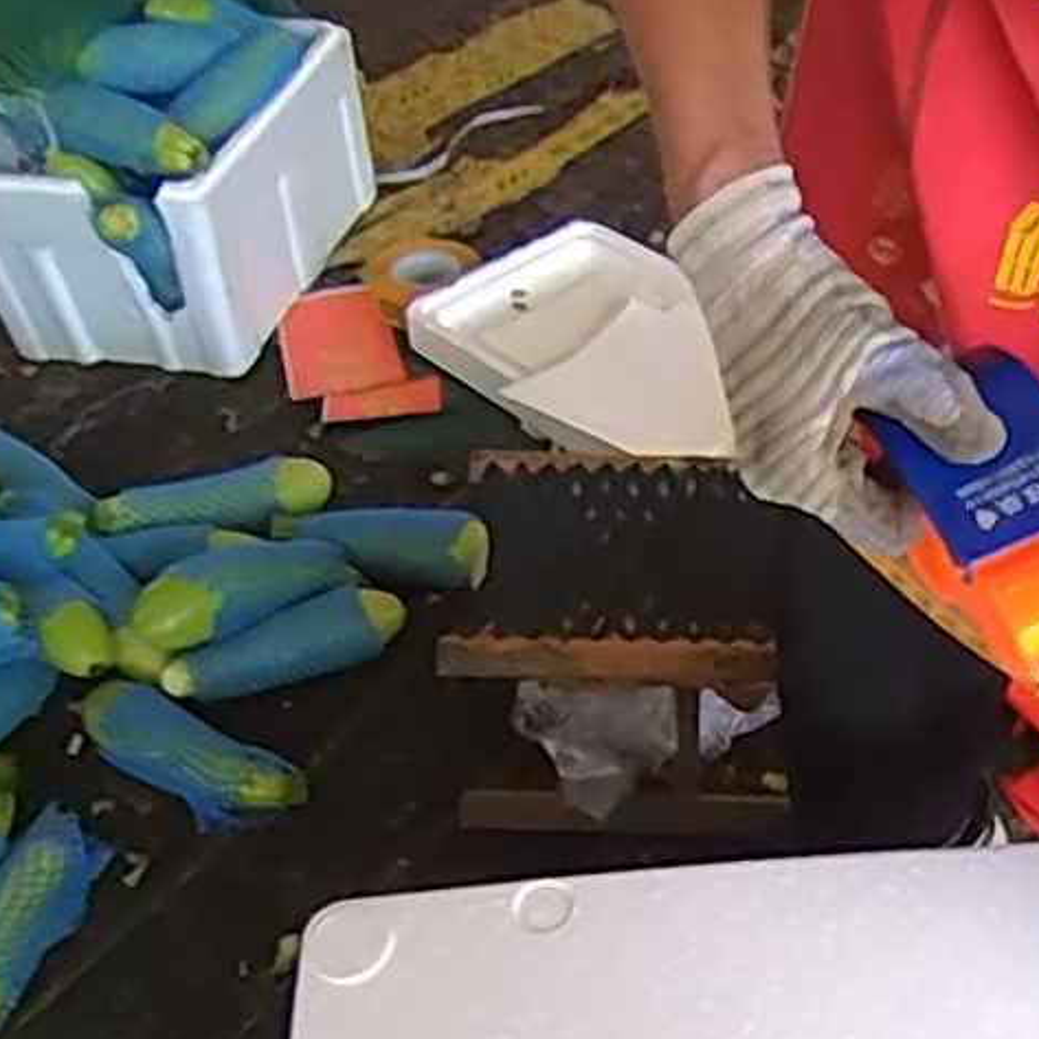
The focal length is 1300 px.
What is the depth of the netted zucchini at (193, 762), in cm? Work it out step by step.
Endpoints: (90, 691), (300, 805)
Real size: about 20.3 cm
Size in the image = sqrt((300 - 90)^2 + (805 - 691)^2) = 239 px
Depth = focal length * real size / size in the image = 1300 * 20.3 / 239 = 110.4 cm
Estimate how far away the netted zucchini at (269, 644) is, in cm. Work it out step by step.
Endpoints: (171, 695), (403, 603)
Real size: about 22.6 cm
Size in the image = sqrt((403 - 171)^2 + (695 - 603)^2) = 250 px
Depth = focal length * real size / size in the image = 1300 * 22.6 / 250 = 117.5 cm
